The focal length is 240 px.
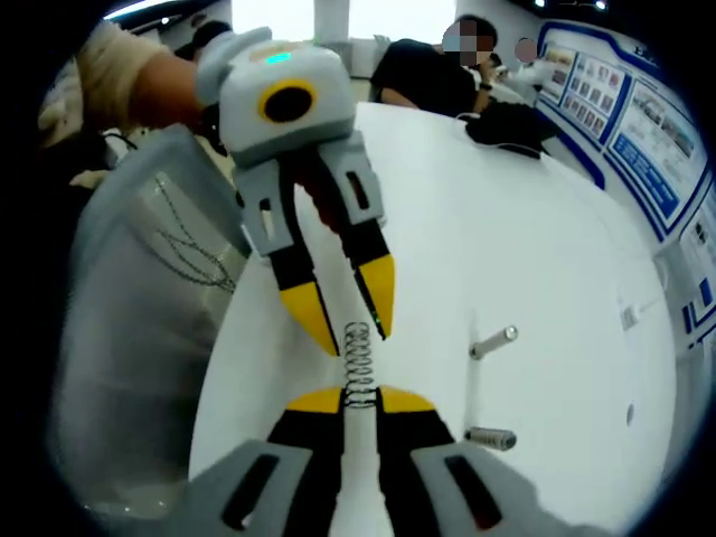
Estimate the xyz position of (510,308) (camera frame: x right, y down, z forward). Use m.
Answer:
(0.160, 0.034, 0.217)

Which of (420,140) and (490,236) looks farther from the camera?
(420,140)

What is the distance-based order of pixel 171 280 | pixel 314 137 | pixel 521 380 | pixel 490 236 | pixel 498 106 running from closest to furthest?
pixel 314 137 < pixel 521 380 < pixel 171 280 < pixel 490 236 < pixel 498 106

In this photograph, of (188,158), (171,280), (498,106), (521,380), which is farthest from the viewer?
(498,106)

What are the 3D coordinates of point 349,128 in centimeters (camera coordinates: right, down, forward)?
(-0.7, -9.1, 12.3)

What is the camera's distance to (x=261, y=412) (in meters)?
0.16

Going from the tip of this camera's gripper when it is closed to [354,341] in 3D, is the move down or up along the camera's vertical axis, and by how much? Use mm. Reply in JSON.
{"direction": "up", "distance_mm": 20}

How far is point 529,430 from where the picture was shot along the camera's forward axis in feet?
0.49

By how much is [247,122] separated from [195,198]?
149 mm

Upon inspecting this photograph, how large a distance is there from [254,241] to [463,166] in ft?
1.22

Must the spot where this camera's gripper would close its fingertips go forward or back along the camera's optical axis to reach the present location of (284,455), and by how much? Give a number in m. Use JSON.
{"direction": "back", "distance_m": 0.077}

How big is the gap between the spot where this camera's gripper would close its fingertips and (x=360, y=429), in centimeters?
6.6

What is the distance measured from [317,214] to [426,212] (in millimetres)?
134

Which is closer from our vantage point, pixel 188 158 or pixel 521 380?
pixel 188 158

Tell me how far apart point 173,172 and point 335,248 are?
18.9 centimetres

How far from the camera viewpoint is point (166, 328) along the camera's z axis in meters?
0.19

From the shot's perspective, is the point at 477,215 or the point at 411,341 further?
the point at 477,215

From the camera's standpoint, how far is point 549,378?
0.17 metres

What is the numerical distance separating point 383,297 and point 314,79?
11.8 centimetres

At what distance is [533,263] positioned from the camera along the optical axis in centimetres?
25.1

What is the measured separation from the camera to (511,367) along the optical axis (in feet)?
0.60

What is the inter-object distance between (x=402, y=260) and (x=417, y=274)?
0.02 m

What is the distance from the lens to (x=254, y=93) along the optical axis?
0.232 ft

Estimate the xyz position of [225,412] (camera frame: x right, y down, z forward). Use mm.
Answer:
(-116, 115, 152)

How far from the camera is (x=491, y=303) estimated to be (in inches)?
8.63

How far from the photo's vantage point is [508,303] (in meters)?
0.22

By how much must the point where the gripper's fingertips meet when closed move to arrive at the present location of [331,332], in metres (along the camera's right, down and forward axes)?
(-0.021, -0.030, 0.006)
